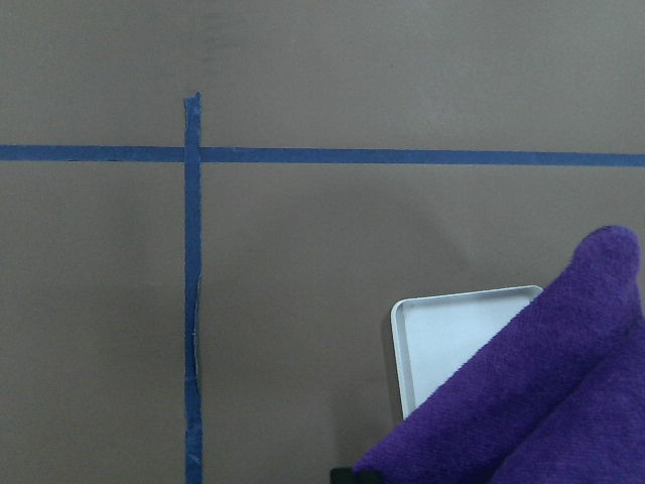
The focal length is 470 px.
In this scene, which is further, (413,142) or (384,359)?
(413,142)

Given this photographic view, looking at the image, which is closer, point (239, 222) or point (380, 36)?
point (239, 222)

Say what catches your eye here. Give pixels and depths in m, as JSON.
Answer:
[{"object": "towel", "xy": [534, 404], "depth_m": 0.161}]

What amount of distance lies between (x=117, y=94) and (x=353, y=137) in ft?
0.506

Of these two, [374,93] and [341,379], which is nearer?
[341,379]

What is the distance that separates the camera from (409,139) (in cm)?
32.4

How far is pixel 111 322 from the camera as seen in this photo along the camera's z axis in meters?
0.277

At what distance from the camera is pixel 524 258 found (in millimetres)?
323

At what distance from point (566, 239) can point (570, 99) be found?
0.351ft

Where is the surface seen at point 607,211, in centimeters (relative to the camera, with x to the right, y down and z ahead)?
(20.6, -2.4, 33.9)

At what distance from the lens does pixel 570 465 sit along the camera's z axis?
0.477 feet

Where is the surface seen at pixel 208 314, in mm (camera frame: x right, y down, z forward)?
(-70, 42, 286)

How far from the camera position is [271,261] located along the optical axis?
0.296m

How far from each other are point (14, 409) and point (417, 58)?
13.30 inches

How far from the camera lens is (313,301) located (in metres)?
0.297

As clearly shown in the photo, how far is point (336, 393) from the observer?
0.290m

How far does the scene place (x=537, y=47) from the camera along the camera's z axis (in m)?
0.351

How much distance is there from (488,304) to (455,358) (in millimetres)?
43
